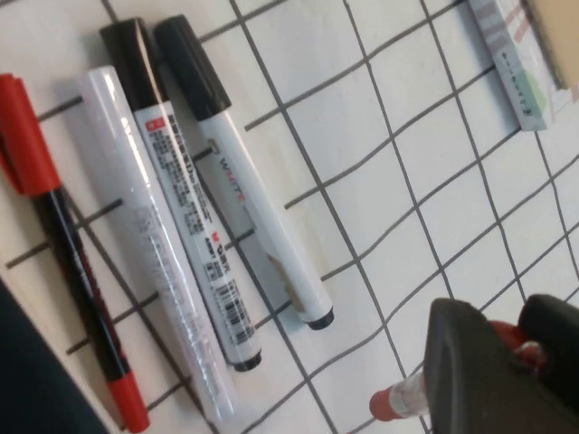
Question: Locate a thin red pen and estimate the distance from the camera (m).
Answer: <81, 271>, 0.217 m

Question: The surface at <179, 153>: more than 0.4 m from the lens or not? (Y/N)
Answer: N

